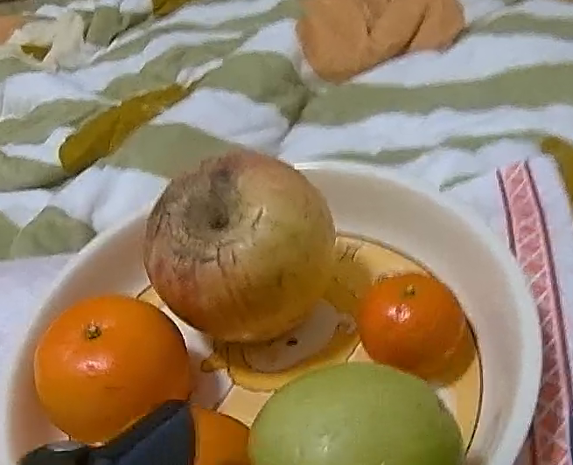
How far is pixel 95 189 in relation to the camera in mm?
635

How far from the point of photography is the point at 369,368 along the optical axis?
166 mm

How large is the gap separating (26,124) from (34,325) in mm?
672

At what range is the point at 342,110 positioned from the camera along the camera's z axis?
2.425 feet

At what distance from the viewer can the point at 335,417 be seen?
154mm

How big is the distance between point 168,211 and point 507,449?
0.15 metres

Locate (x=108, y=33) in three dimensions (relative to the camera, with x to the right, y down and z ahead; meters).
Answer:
(-0.309, -0.338, 1.053)

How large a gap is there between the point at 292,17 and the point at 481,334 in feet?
2.16

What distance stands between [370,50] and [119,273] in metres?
0.58

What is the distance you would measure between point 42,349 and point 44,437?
0.03m

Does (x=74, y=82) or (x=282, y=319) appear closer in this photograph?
(x=282, y=319)

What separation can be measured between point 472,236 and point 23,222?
0.61 m

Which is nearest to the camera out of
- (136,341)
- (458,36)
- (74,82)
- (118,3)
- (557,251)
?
(136,341)

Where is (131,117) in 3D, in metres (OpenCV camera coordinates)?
(-0.185, -0.136, 0.754)

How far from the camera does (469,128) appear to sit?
2.090 ft

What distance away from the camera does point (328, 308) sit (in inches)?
10.43

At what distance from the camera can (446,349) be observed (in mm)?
216

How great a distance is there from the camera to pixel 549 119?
0.62 metres

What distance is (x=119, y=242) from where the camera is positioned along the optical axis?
289 mm

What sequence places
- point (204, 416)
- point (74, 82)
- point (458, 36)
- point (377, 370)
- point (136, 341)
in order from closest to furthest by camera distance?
point (377, 370) → point (204, 416) → point (136, 341) → point (458, 36) → point (74, 82)

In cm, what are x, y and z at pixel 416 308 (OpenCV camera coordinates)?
(4.4, 2.6, 21.8)

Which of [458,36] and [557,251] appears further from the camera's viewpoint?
[458,36]
